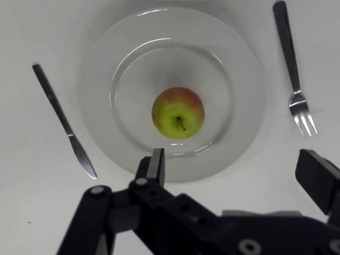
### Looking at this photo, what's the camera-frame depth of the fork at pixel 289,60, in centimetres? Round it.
32 centimetres.

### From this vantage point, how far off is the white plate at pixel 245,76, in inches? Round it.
13 inches.

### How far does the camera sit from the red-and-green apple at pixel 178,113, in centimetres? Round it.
29 centimetres.

